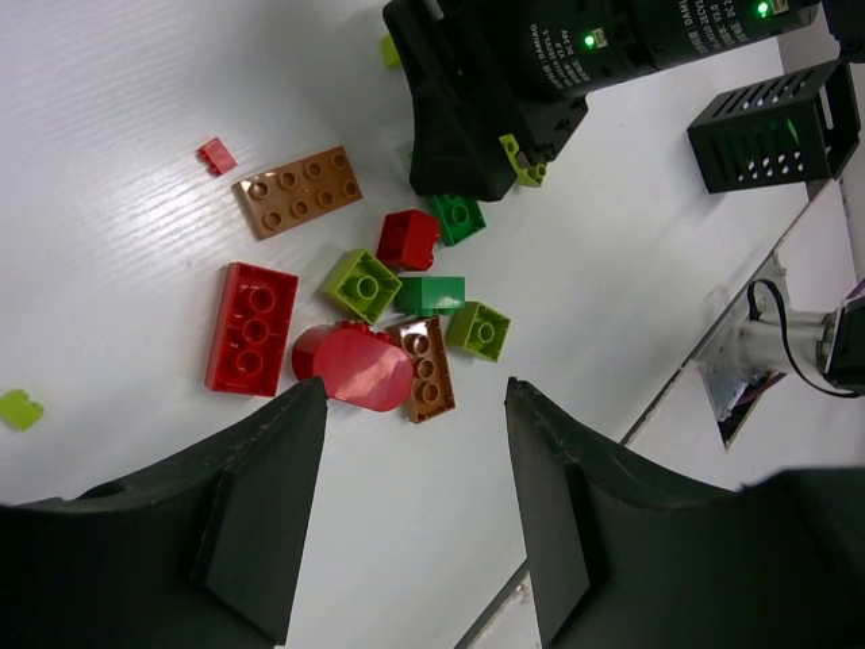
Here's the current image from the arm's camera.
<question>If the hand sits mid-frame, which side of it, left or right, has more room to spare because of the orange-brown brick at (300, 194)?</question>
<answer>right</answer>
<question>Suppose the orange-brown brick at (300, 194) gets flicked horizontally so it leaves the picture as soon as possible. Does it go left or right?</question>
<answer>left</answer>
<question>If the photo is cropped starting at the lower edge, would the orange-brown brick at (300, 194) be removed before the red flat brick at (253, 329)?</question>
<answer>no</answer>
